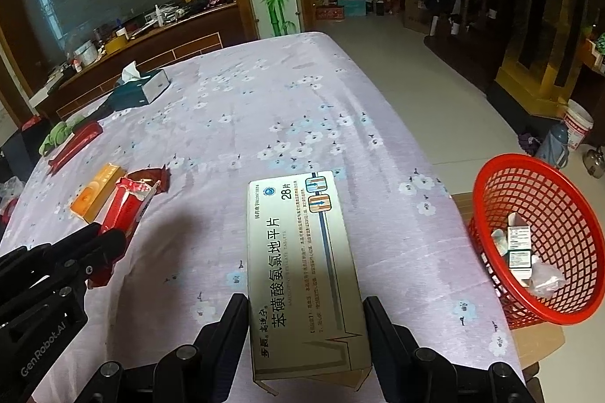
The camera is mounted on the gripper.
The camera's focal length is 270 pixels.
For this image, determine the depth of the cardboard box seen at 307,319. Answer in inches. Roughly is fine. roughly 4 inches
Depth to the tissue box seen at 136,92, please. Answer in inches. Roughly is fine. roughly 18 inches
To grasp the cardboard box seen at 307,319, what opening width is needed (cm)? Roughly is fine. roughly 5 centimetres
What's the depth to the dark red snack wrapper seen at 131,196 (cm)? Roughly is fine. roughly 15 centimetres
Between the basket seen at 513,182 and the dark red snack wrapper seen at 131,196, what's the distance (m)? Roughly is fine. roughly 0.40 metres
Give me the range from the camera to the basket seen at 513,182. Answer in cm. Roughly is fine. roughly 26 centimetres
